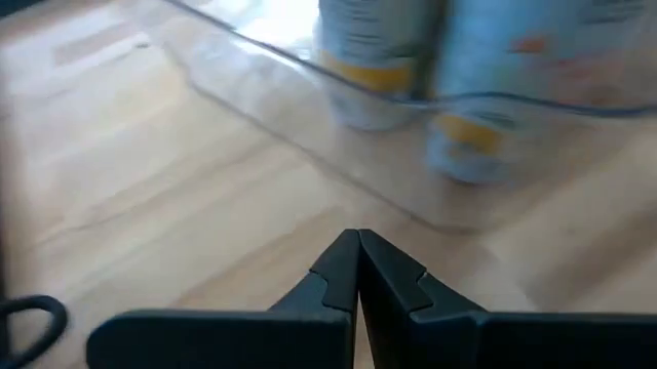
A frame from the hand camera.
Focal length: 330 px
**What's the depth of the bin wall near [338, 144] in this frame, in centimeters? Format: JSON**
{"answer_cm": 19.3}

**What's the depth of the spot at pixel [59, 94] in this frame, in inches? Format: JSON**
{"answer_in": 9.3}

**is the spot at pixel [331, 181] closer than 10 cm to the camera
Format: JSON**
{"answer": false}

